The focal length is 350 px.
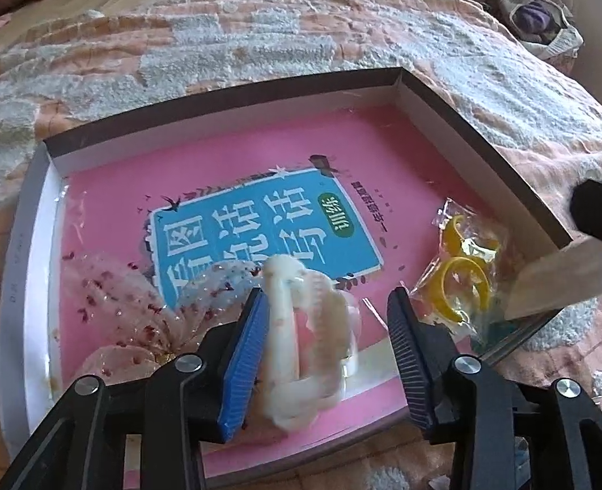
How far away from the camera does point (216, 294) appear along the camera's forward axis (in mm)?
148

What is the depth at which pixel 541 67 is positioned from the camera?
1.299 ft

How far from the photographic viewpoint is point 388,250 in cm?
19.7

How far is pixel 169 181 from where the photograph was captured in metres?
0.223

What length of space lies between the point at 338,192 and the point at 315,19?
13.33 inches

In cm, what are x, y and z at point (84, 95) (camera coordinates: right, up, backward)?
(-22.4, 14.5, -28.2)

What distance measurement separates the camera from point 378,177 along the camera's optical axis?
0.759ft

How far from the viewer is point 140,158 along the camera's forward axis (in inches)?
9.18

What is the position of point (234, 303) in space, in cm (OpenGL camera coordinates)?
(-2.8, -2.5, -14.6)

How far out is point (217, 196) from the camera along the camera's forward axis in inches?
8.50

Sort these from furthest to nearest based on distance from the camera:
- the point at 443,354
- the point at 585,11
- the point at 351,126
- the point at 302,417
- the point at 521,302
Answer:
the point at 585,11 → the point at 351,126 → the point at 521,302 → the point at 302,417 → the point at 443,354

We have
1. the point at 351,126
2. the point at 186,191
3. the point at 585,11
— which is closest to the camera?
the point at 186,191

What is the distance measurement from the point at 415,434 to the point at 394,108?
0.251 meters

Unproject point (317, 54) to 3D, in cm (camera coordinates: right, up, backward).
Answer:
(1.6, 20.6, -34.1)

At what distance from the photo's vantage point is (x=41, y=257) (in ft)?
0.564

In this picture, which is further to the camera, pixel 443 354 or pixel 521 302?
pixel 521 302

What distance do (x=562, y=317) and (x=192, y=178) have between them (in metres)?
0.261

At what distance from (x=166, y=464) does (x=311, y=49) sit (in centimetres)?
39.4

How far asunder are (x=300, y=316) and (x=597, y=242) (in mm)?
148

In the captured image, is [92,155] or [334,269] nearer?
[334,269]

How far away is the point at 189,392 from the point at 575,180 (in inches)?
13.20

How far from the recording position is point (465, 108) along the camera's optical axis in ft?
0.959

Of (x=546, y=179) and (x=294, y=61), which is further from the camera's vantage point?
(x=294, y=61)
